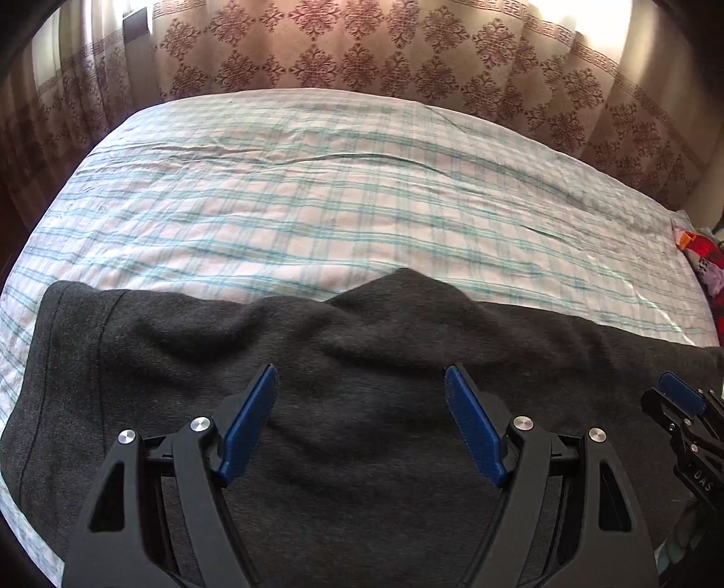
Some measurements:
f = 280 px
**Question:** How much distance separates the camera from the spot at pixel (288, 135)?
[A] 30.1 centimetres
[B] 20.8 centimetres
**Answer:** A

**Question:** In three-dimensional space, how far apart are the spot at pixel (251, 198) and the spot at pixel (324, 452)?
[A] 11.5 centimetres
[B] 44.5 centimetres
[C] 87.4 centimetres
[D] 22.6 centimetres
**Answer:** D

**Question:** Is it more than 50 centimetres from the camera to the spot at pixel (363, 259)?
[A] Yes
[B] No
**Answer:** B

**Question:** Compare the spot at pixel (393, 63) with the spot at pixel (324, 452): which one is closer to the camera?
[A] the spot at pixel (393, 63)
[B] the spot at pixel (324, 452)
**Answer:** B

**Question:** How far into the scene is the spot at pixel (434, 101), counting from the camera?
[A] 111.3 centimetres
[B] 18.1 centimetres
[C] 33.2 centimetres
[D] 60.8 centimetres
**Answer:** D

